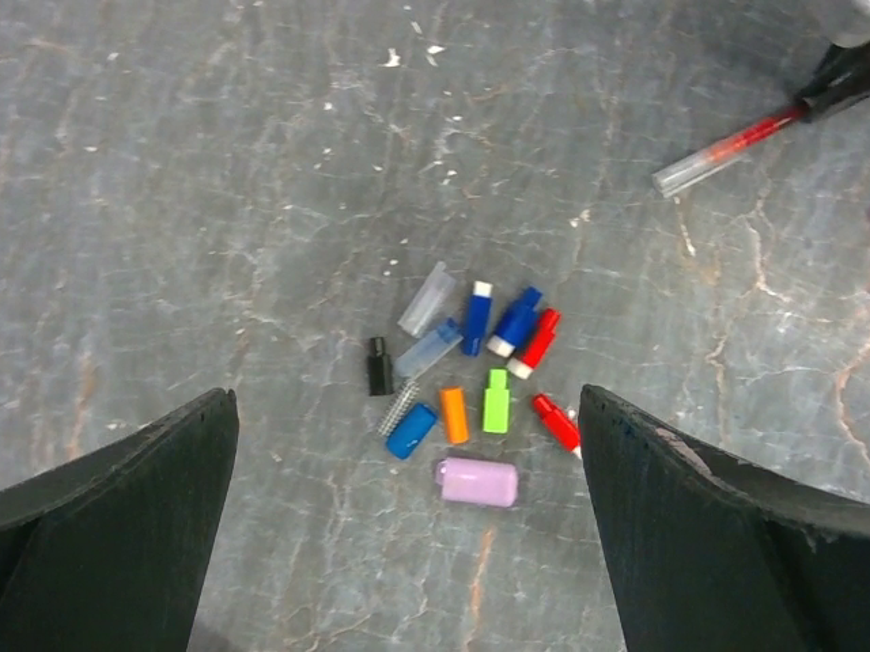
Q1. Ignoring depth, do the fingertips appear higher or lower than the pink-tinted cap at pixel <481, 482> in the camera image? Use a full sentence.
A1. The fingertips are higher in the camera image.

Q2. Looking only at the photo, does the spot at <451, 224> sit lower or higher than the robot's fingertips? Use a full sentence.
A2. In the photo, the spot at <451, 224> appears higher than the robot's fingertips.

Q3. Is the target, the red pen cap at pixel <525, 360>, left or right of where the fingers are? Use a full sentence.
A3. The red pen cap at pixel <525, 360> lies to the gripper's right.

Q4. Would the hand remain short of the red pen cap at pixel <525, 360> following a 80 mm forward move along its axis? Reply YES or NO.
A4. YES

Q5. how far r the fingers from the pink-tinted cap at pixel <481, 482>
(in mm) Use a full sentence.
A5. The pink-tinted cap at pixel <481, 482> sits 185 mm from the gripper's fingertips.

